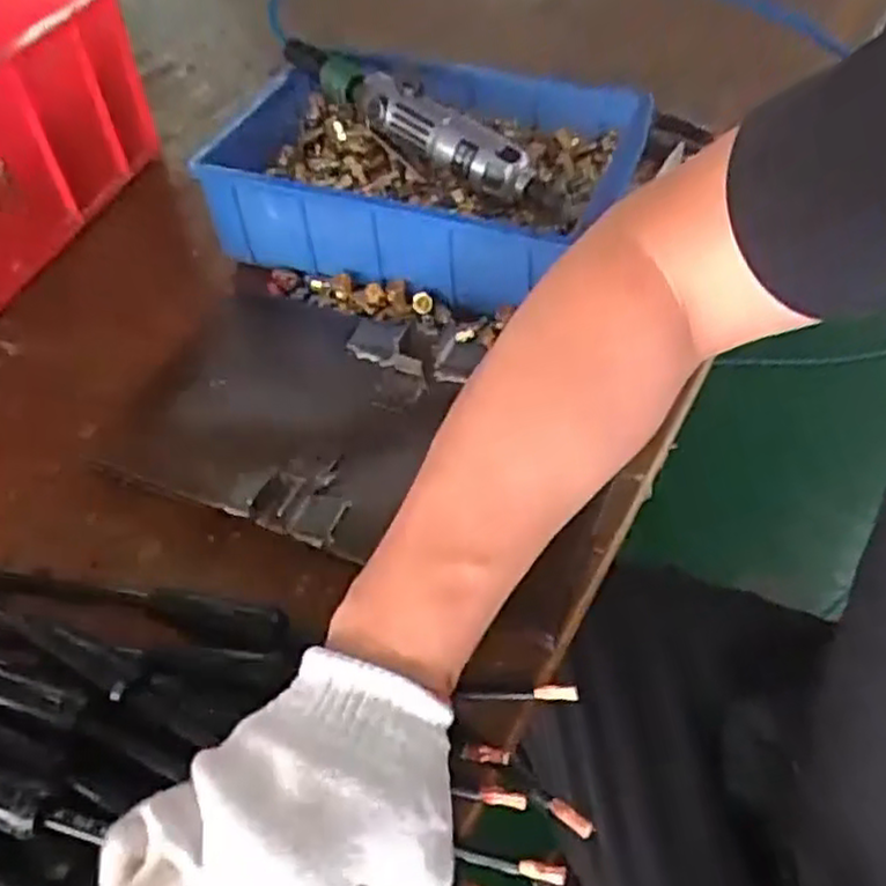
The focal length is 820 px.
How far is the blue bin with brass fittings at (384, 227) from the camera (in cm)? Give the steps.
Edges: (194, 154), (603, 213)
Real size ~ 31.3 cm
Apparent size = sqrt((603 - 194)**2 + (213 - 154)**2) = 413 px
Depth = focal length * real size / apparent size = 820 * 31.3 / 413 = 62.1 cm
